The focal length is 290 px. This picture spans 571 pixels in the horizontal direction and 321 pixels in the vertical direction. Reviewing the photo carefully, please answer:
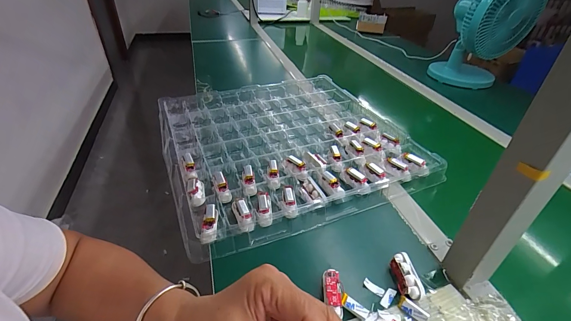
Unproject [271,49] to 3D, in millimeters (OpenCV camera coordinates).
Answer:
(-56, -463, 1212)

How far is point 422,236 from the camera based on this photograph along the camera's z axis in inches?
16.90

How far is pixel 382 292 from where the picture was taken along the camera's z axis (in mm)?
361

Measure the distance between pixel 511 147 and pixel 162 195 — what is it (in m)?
1.56

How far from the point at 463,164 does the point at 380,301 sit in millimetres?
869

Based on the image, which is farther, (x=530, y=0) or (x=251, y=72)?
(x=251, y=72)

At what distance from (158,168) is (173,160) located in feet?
4.81

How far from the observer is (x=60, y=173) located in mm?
1708

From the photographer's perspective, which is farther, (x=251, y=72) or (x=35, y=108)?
(x=35, y=108)

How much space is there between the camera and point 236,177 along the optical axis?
51.7cm

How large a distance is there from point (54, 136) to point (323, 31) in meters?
1.67

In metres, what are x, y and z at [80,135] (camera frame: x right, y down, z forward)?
(-1.237, -0.149, 1.757)

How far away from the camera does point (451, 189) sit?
1108mm

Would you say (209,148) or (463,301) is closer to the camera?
(463,301)

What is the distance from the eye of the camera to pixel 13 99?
1.68 m

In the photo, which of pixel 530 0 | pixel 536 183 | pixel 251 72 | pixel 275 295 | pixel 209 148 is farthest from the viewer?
pixel 251 72

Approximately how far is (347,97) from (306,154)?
26.1 centimetres

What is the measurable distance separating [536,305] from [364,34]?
125.4 centimetres

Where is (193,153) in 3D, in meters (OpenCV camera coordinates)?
(-0.179, -0.014, 0.568)

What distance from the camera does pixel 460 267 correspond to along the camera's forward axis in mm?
367

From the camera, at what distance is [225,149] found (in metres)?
0.58

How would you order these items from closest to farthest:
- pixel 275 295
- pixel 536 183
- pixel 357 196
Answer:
pixel 275 295, pixel 536 183, pixel 357 196

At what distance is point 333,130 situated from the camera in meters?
0.63
